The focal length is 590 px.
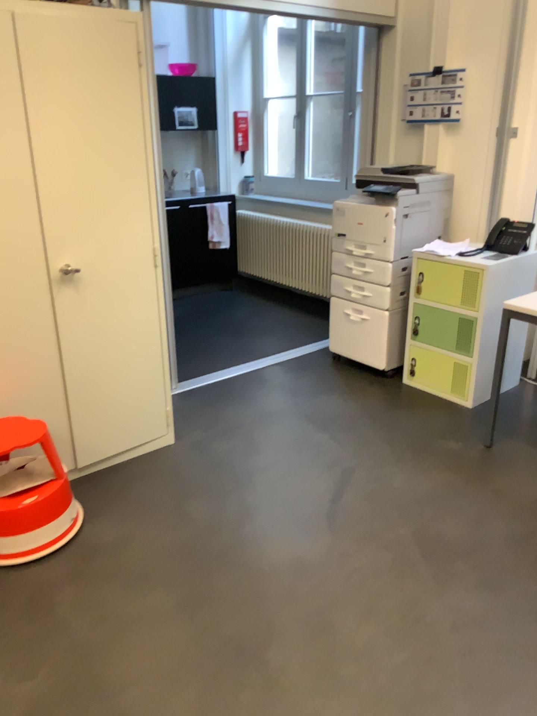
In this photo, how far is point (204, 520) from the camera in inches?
93.2

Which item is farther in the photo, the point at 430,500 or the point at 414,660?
the point at 430,500

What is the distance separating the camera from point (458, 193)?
142 inches

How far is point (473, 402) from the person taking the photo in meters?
3.31

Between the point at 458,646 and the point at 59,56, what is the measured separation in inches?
93.9

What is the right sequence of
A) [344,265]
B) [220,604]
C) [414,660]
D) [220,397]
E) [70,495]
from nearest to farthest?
[414,660], [220,604], [70,495], [220,397], [344,265]

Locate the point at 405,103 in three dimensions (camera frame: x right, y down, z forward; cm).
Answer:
(89, -159, 381)

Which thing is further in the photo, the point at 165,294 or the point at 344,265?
the point at 344,265

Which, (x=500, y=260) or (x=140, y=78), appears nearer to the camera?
(x=140, y=78)

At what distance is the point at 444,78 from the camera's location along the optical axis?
3.52 meters

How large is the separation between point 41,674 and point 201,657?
1.50ft

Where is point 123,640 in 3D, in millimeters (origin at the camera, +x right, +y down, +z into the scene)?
(-443, 892, 1816)

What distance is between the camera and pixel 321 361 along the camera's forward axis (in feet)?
13.1

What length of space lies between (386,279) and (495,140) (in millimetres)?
999

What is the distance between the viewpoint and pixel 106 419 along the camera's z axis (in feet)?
8.81

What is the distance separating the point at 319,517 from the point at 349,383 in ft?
4.50

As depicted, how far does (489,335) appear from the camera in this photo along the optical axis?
10.3 ft

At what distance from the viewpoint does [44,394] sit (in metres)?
2.45

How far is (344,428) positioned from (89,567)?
1475mm

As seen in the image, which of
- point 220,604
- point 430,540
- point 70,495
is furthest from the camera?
point 70,495

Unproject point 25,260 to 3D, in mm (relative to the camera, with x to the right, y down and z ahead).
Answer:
(-924, -343, 2254)

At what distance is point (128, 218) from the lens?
2.49 metres

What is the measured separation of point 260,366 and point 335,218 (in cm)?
107
